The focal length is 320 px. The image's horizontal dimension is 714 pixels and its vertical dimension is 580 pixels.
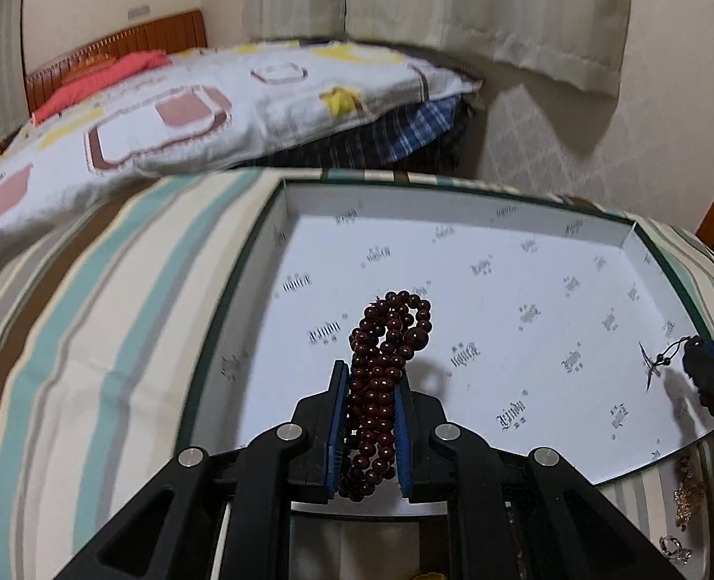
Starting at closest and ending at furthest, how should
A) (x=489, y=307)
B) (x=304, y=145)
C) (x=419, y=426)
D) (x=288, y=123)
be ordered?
(x=419, y=426) < (x=489, y=307) < (x=288, y=123) < (x=304, y=145)

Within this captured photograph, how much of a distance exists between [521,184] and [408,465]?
0.946m

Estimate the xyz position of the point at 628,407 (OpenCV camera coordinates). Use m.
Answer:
(0.166, 0.073, 0.134)

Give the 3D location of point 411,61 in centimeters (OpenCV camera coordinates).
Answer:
(13.8, -60.3, 68.1)

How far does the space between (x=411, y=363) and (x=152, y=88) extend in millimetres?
839

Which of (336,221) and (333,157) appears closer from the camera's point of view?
(336,221)

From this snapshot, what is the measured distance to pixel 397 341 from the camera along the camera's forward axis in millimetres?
110

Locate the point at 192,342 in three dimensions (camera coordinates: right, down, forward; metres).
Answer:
(-0.095, 0.030, 0.165)

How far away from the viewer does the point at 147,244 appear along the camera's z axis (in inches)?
8.88

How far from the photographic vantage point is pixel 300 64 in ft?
1.945

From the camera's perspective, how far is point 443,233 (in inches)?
9.29

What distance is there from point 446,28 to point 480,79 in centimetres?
17.9

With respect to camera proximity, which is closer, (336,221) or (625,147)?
(336,221)

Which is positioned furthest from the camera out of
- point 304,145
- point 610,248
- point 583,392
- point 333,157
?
point 333,157

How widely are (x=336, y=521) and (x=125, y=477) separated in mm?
107

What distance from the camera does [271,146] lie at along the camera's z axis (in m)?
0.473

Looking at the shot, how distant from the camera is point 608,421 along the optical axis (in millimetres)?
130

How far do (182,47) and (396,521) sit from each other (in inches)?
103.33

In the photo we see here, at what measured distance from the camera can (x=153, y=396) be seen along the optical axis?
0.139 metres

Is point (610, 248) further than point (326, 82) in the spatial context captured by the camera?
No

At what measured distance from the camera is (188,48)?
1.565 meters

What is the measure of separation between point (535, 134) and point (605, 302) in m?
0.715

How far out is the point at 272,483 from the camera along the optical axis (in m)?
0.055
